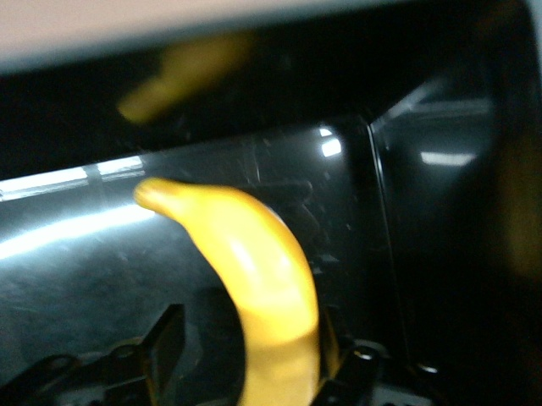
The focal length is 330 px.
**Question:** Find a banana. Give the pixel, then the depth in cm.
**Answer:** (263, 271), 13.3cm

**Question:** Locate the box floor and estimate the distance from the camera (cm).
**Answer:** (356, 211), 17.3cm

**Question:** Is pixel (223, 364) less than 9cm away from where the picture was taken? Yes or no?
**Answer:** no

